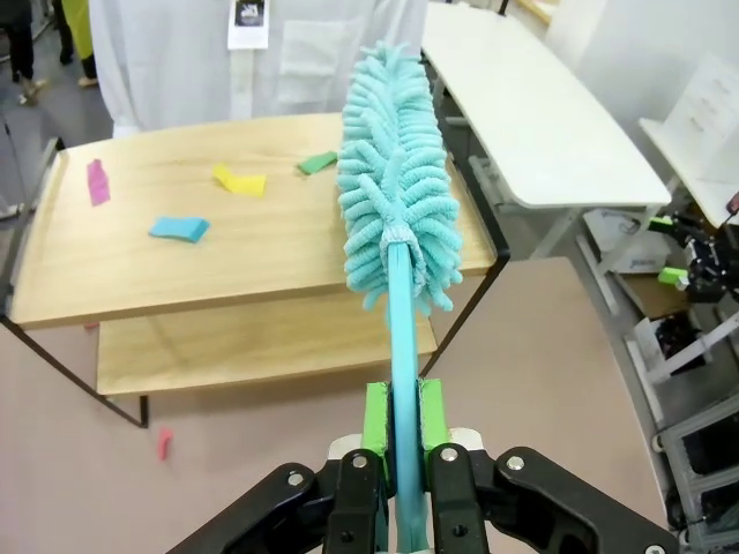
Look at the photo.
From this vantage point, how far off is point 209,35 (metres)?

0.440m.

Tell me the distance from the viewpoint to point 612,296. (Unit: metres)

2.043m.

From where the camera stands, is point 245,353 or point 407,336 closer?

Point 407,336.

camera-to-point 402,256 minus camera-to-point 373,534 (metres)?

0.087m.

